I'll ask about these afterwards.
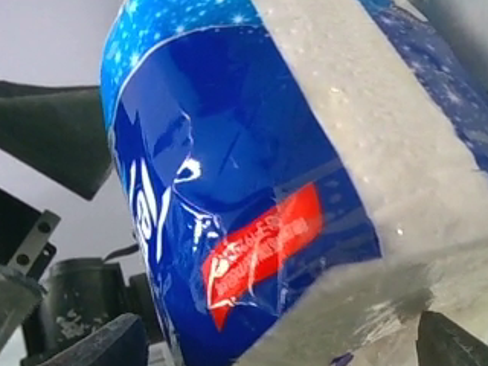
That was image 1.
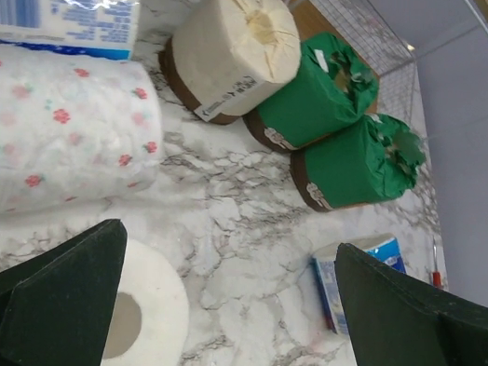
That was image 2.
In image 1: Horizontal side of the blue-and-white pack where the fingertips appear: left
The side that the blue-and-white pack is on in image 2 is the left.
